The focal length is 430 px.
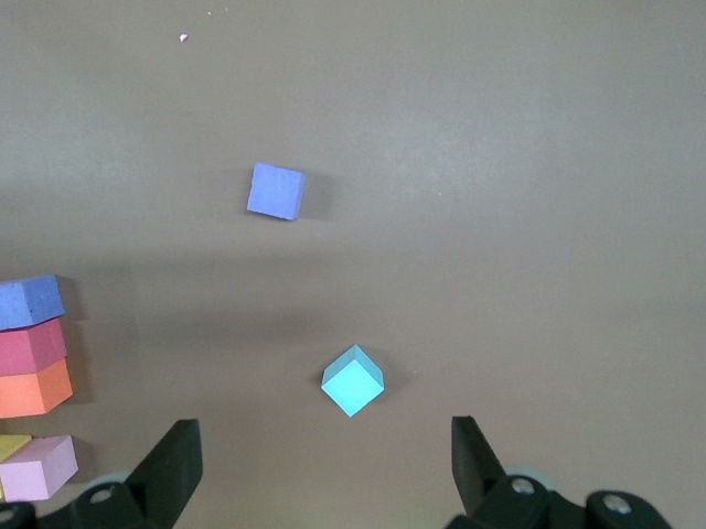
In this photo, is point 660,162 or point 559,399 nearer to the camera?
point 660,162

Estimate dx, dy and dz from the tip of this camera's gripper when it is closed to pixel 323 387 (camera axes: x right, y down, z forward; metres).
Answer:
(-0.032, 0.102, 0.406)

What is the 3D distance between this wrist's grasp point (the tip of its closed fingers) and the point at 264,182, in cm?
40.7

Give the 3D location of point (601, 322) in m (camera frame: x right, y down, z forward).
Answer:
(0.352, 0.080, 0.606)

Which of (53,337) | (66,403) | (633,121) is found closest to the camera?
(633,121)

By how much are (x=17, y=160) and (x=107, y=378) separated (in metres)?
0.331

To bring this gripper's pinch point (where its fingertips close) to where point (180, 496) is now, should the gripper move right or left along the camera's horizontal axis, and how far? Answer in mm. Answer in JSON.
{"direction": "left", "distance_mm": 42}

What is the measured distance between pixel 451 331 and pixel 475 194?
195mm

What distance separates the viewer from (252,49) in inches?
21.74

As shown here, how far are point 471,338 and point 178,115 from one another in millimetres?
509

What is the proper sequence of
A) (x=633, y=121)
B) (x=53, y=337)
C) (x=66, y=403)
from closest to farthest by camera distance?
(x=633, y=121) < (x=53, y=337) < (x=66, y=403)

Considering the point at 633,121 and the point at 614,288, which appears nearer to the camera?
the point at 633,121

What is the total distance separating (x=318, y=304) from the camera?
23.89 inches

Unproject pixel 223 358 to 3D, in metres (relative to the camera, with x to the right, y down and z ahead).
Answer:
(-0.193, 0.135, 0.622)

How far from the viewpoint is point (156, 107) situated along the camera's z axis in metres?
0.566

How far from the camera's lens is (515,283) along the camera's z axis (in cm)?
59.9

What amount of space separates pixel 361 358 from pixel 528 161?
35.0 cm

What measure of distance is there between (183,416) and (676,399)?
0.733m

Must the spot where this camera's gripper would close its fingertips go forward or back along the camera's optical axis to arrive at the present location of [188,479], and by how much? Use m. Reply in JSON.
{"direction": "back", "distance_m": 0.026}

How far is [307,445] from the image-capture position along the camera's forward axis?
643 mm

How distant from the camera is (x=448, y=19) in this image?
0.543m

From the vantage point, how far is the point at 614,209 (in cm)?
58.0

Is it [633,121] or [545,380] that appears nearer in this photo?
[633,121]

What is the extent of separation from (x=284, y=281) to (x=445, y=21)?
404 mm

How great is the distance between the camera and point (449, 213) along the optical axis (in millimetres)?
584

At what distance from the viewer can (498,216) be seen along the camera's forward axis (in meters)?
0.584

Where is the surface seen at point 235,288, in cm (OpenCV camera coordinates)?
(-17.0, 3.1, 60.5)
